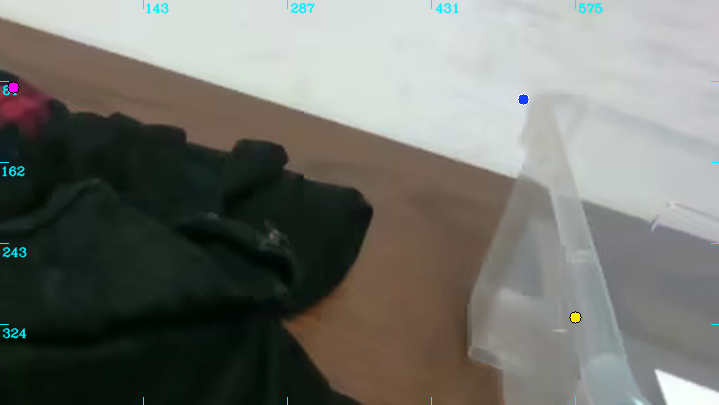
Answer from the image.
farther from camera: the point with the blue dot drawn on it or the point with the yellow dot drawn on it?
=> point with the blue dot drawn on it
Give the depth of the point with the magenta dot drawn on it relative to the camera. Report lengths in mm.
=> 399
